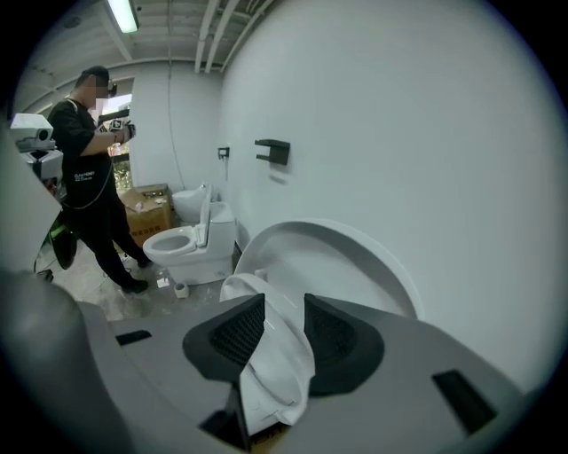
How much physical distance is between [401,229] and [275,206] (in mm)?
547

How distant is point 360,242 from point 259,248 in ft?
0.603

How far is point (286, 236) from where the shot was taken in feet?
0.695

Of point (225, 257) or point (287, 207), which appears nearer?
point (287, 207)

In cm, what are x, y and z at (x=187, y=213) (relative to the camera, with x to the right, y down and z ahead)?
(-141.3, -24.2, 171.3)

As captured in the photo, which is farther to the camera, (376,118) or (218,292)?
(218,292)

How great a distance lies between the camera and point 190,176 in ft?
6.457

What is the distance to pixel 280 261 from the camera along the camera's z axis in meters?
0.233

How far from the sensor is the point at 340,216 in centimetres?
38.1

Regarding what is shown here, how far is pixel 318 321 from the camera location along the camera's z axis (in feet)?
0.270

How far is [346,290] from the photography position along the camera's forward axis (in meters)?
0.145

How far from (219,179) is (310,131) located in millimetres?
1804

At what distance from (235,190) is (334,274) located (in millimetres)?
1260

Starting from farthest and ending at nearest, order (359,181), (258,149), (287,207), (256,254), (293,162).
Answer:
(258,149) > (287,207) > (293,162) > (359,181) > (256,254)

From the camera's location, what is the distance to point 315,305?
0.087 m

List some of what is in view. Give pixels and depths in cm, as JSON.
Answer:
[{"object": "black holder", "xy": [273, 150], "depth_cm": 56.0}, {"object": "lid", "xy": [355, 258], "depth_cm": 13.2}]

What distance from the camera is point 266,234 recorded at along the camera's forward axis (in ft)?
0.728

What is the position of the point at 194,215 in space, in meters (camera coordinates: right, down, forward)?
(-1.323, -0.205, 1.769)
